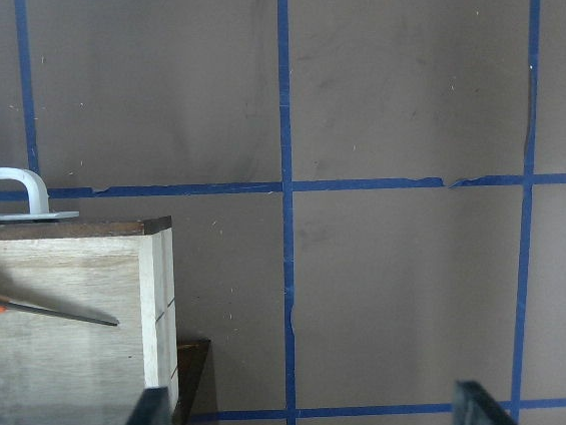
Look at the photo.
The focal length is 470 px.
Relative to the camera, the surface at (168, 175) sits at a depth of 44.2 cm.
The camera is separated from the surface at (52, 403) by 33.5 cm.
Measured in 3D, the distance from the surface at (400, 2) to the surface at (195, 329) is 36.6 cm.
The distance between the lens and the surface at (400, 2) is 43.2 cm.
The distance separating the surface at (359, 50) and the surface at (536, 197) is roughly 22.4 cm.
